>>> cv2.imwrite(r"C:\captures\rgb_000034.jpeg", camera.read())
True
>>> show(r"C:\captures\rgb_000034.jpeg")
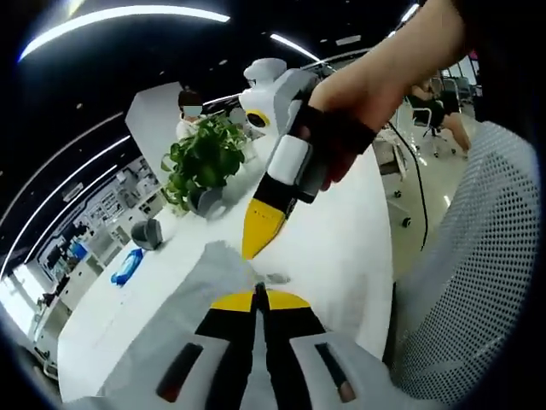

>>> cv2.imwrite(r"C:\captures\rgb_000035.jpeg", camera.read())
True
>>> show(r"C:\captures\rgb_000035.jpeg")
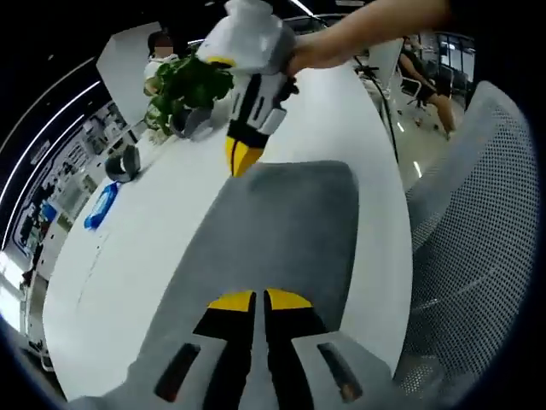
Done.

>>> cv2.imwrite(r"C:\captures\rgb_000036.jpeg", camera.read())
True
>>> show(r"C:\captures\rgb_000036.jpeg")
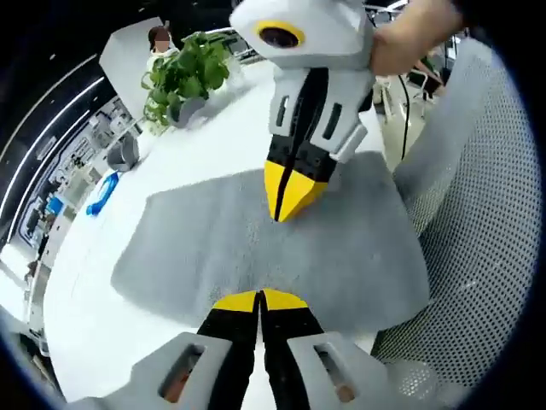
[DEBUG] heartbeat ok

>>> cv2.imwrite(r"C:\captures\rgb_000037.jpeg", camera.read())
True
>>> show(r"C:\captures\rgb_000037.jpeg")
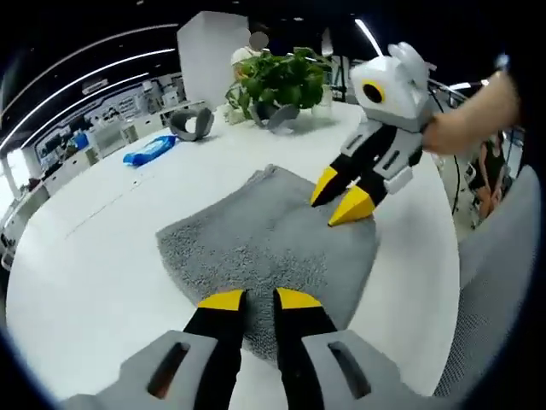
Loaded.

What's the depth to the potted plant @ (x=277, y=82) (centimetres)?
47.7

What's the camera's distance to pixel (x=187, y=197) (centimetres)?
26.8

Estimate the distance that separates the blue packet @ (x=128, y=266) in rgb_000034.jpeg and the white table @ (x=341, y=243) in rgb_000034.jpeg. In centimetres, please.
68.6

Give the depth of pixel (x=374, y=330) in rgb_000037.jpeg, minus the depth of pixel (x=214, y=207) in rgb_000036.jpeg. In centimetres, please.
-12.4

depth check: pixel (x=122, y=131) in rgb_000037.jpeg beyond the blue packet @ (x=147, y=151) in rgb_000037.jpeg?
yes

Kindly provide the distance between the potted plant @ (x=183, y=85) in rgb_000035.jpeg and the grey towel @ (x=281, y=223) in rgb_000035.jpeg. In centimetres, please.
51.6

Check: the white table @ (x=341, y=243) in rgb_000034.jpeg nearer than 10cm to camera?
no

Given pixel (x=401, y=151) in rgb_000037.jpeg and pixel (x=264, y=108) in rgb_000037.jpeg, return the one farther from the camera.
pixel (x=264, y=108) in rgb_000037.jpeg

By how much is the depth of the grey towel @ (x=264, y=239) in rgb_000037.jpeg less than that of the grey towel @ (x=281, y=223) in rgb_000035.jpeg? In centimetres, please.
5.8

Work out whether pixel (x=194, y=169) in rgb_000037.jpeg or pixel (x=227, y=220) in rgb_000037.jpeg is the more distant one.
pixel (x=194, y=169) in rgb_000037.jpeg

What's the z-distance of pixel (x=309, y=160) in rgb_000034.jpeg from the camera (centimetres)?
12.6

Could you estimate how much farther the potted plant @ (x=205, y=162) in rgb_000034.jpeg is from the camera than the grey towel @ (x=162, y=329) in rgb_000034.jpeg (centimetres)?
32.1

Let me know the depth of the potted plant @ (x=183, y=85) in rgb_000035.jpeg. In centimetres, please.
41.5

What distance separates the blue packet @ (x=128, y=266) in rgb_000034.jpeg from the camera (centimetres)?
49.3

